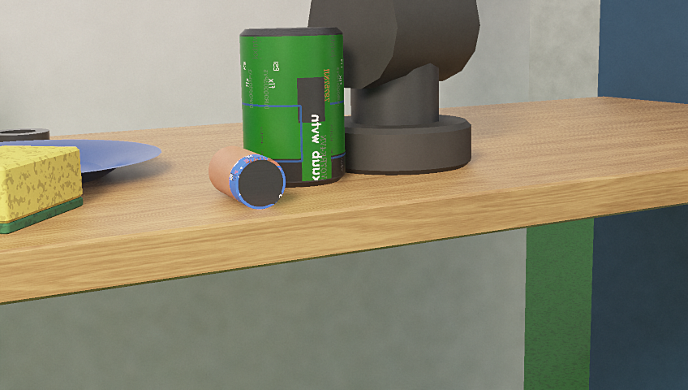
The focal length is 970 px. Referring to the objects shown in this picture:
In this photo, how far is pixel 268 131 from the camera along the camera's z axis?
67.7cm

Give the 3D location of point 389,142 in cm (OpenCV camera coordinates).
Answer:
(3.4, -3.9, 72.1)

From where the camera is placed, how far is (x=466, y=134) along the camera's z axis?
752mm

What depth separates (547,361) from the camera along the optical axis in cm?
209.7

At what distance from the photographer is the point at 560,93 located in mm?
3910

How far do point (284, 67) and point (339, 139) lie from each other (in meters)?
0.067

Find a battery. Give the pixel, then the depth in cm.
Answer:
[247,177], 60.2 cm

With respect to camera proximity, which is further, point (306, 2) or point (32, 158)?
point (306, 2)

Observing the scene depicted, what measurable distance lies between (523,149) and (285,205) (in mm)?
310

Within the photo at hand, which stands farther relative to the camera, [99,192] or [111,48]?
[111,48]

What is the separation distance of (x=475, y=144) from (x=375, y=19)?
22.2 centimetres

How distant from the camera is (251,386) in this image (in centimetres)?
138.5

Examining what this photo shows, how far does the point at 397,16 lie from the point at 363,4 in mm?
32

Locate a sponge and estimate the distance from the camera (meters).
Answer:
[37, 184], 0.578 meters

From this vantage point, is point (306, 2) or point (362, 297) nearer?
point (306, 2)

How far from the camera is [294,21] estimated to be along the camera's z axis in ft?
4.367

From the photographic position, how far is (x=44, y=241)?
53.2 centimetres

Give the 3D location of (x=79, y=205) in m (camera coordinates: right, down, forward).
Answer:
(-0.170, 0.007, 0.627)

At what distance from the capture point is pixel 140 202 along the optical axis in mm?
639
